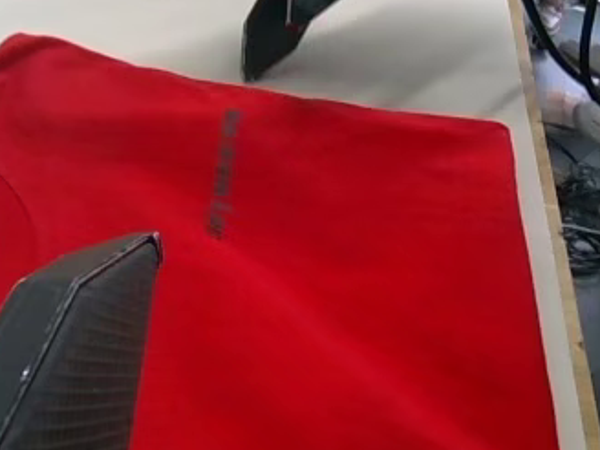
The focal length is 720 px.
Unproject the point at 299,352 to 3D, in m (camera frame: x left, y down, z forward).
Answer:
(0.000, 0.033, 0.189)

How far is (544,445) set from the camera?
184mm

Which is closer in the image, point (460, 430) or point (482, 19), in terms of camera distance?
point (460, 430)

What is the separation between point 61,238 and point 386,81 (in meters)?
0.180

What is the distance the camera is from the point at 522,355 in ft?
0.679

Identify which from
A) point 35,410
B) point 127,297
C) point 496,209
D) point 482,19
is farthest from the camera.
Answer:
point 482,19

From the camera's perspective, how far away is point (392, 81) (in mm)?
342

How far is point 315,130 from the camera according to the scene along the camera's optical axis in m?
0.277

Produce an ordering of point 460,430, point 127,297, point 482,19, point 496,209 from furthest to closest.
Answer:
point 482,19 > point 496,209 > point 460,430 > point 127,297

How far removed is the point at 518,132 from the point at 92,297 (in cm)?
27.3

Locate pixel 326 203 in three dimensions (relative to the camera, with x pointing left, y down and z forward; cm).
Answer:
(-0.9, -0.8, 25.1)

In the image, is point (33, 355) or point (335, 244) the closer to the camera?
point (33, 355)

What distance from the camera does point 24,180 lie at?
245 mm

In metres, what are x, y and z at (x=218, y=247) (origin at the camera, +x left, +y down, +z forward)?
(0.025, 0.007, 0.225)

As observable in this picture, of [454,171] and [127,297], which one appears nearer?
[127,297]

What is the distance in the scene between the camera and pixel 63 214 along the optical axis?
9.17 inches

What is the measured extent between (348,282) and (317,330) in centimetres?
2.7

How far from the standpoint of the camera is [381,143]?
0.909 feet

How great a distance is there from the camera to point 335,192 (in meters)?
0.255

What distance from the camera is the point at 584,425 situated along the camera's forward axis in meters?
0.194

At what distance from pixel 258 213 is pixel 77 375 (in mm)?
174

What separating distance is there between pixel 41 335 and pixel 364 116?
23.1 cm

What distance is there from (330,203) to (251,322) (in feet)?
0.225
